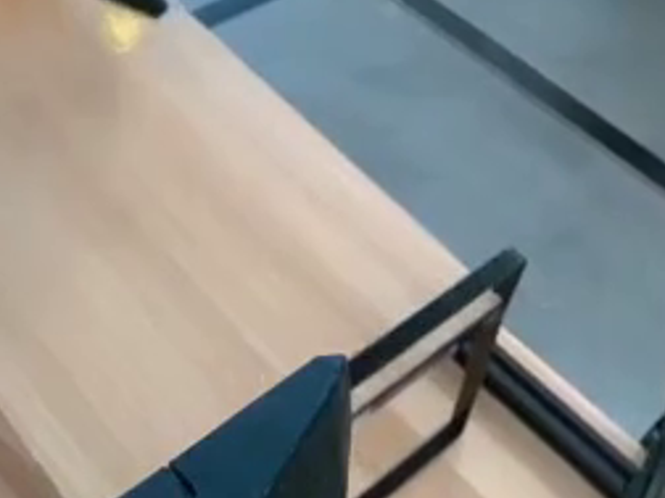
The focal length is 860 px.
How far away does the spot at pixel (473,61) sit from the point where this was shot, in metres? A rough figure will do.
Approximately 1.98m
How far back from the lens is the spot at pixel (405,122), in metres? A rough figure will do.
Approximately 1.85m
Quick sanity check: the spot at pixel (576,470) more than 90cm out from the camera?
No
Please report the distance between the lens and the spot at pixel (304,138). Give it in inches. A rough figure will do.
Approximately 18in
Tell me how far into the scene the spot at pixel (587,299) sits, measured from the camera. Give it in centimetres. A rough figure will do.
Approximately 159cm
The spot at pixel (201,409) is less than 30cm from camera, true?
No
